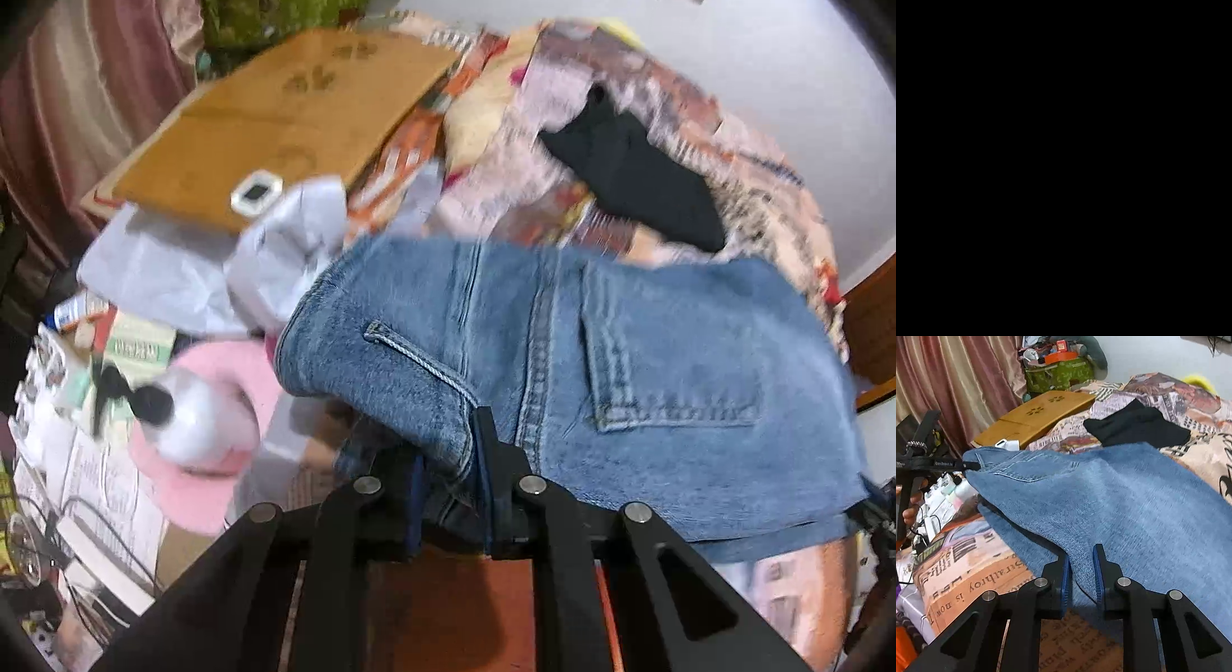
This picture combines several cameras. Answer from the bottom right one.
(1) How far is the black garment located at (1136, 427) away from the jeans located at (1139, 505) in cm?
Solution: 37.1
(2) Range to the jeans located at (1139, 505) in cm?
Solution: 15.3
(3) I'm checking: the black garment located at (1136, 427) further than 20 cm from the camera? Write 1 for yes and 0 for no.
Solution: 1
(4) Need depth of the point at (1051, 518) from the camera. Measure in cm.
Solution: 15.7
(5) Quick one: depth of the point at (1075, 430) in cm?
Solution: 43.6
